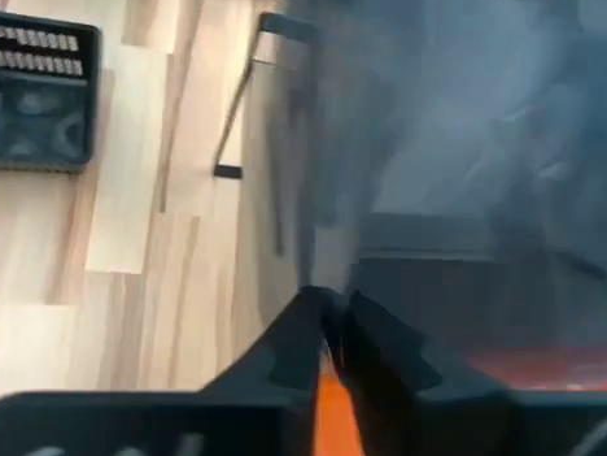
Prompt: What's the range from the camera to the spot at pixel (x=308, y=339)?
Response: 7.5 cm

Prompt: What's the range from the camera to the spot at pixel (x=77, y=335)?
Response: 29.4 cm

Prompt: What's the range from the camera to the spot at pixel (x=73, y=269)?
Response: 30.5 cm

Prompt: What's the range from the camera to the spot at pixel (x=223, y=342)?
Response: 32.4 cm

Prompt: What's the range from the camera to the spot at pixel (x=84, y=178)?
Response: 32.7 cm

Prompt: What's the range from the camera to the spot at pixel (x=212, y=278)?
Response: 33.6 cm

